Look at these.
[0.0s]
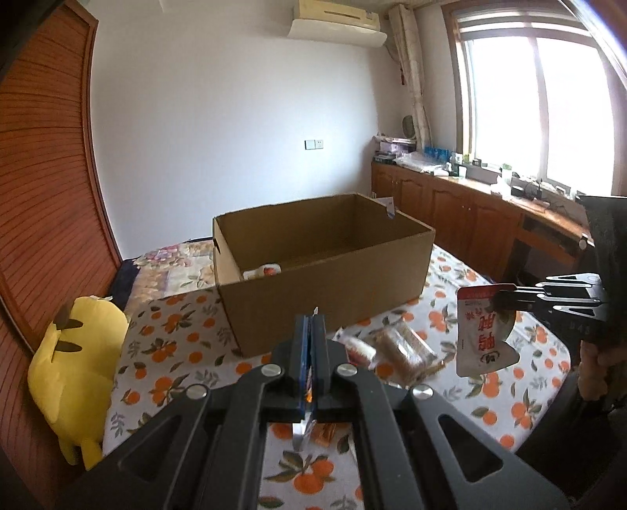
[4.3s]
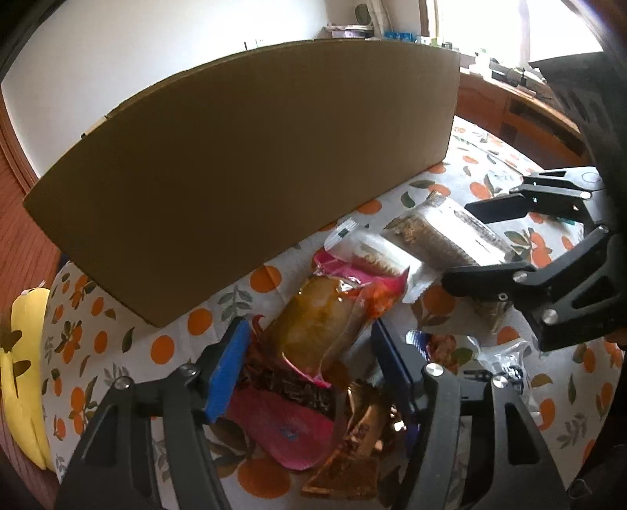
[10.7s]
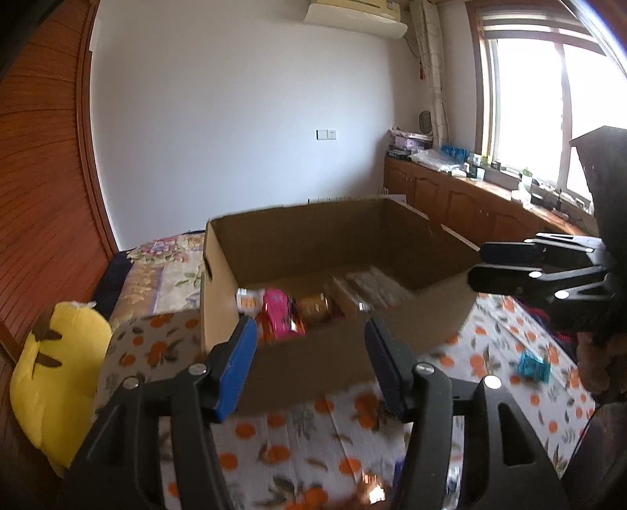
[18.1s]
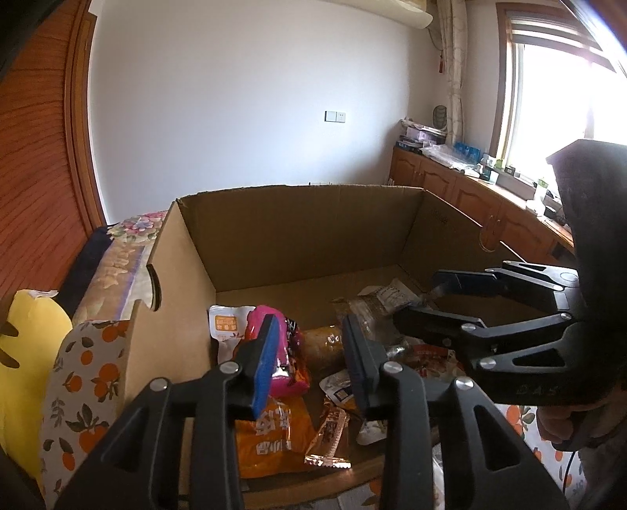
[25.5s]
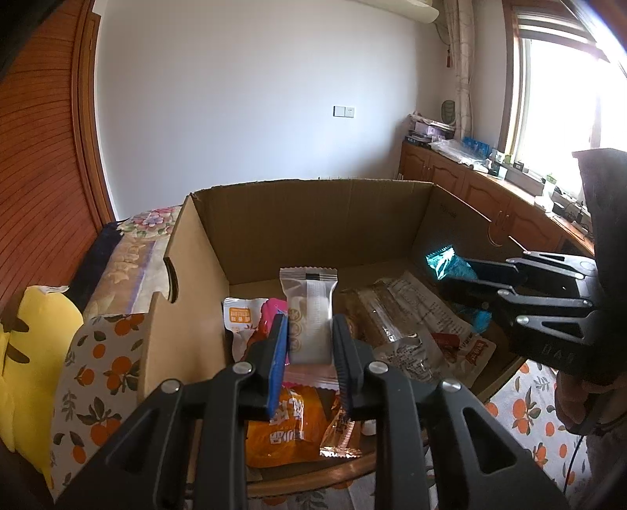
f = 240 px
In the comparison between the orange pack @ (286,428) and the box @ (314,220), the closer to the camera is the orange pack.
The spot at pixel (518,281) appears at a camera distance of 0.125 metres.
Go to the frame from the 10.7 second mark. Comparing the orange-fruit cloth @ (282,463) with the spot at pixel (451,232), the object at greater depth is the spot at pixel (451,232).
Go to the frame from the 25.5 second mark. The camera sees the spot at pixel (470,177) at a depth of 1.262 metres.
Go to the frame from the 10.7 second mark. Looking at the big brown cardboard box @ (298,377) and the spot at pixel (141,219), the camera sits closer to the big brown cardboard box @ (298,377).
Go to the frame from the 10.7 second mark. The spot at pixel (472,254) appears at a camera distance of 0.254 metres.
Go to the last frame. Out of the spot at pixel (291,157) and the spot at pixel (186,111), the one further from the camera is the spot at pixel (291,157).
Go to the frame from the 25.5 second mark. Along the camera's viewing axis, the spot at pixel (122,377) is 0.166 metres out.
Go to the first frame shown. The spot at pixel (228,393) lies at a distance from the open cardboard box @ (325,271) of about 0.207 metres.
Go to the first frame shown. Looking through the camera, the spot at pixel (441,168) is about 1.569 metres away.
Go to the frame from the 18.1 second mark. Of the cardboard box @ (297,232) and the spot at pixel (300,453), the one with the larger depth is the cardboard box @ (297,232).
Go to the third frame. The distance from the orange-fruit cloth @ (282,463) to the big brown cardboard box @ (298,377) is 0.095 metres.
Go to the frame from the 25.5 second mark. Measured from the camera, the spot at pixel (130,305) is 0.494 metres away.
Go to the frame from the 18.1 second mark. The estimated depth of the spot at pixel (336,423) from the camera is 0.149 metres.
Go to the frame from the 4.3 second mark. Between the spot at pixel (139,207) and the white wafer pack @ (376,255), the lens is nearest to the spot at pixel (139,207).
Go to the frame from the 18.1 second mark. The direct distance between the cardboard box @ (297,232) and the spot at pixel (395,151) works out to 2.051 metres.
